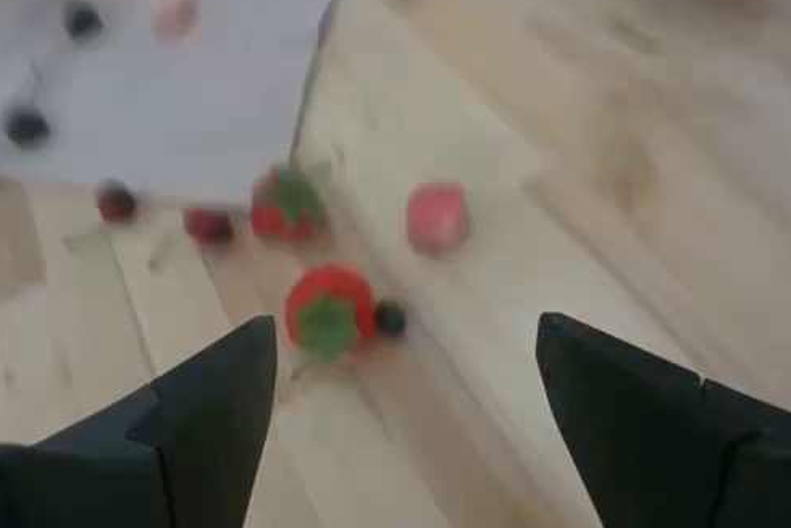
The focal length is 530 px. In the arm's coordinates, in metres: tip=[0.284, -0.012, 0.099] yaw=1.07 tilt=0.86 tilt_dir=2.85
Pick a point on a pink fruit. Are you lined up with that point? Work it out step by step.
Pink fruit: pixel (438, 207)
Spot straight below the gripper: (456, 421)
Gap right in the picture ≈ 0.001 m
Gap up in the picture ≈ 0.090 m
Picture right, in the arm's axes = (cos(yaw), sin(yaw)) = (cos(1.07), sin(1.07)) = (0.480, 0.877)
Picture up, in the arm's axes = (-sin(yaw), cos(yaw)) = (-0.877, 0.480)
Move = gap right × picture right + gap up × picture up = 0.001 × (0.480, 0.877) + 0.090 × (-0.877, 0.480) = (-0.078, 0.044) m
New position = tip + move = (0.284, -0.012) + (-0.078, 0.044) = (0.206, 0.032) m
Length of the move = √((-0.078)² + 0.044²) = 0.090 m
Lined up (within 0.02 m)? 0.090 ≥ 0.02, so no
